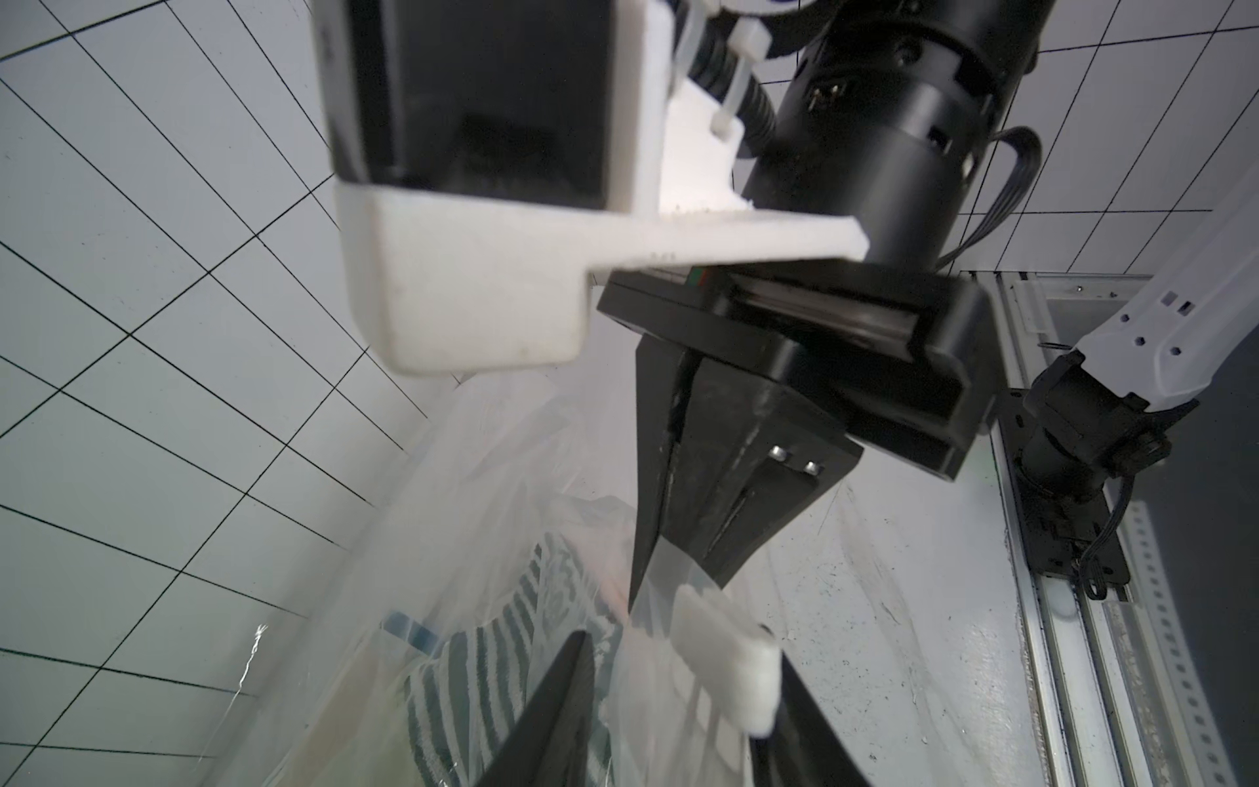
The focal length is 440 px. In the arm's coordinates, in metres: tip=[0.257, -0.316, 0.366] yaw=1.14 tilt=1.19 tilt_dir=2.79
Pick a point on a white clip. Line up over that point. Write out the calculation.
White clip: at (726, 664)
Going straight down, the gripper lands at: (735, 758)
Error right in the image ≈ 0.017 m (measured parallel to the ground, though from here the point appears left of the landing spot)
Error up in the image ≈ -0.008 m (measured parallel to the ground, though from here the point appears above the landing spot)
Image right, in the arm's axes = (cos(yaw), sin(yaw)) = (cos(1.14), sin(1.14)) = (0.418, 0.909)
Image up, in the arm's axes = (-sin(yaw), cos(yaw)) = (-0.909, 0.418)
Move = error right × image right + error up × image up = 0.017 × (0.418, 0.909) + (-0.008) × (-0.909, 0.418) = (0.014, 0.012) m
Target = tip + move = (0.257, -0.316) + (0.014, 0.012) = (0.271, -0.304) m
Distance to move = √(0.014² + 0.012²) = 0.018 m
Lined up to begin with (within 0.02 m)? 0.018 < 0.02, so yes
